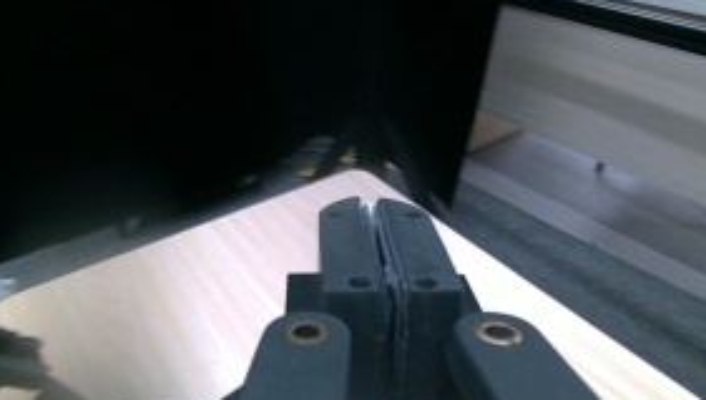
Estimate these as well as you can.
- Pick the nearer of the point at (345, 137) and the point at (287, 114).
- the point at (287, 114)
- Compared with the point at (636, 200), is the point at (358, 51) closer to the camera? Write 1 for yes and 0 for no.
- 1
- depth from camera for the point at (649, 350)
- 1.30 metres
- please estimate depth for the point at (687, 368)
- 1.26 metres
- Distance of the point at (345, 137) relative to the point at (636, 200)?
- 0.96 metres
